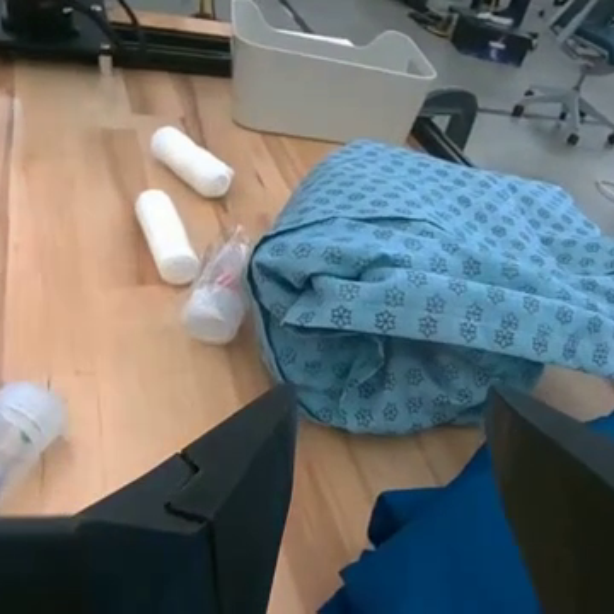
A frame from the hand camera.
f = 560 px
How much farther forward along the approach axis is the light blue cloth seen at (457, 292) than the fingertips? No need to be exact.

5 in

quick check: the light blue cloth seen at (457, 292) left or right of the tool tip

Right

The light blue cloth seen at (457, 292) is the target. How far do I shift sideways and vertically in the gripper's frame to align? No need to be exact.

Right 1 in, then down 1 in

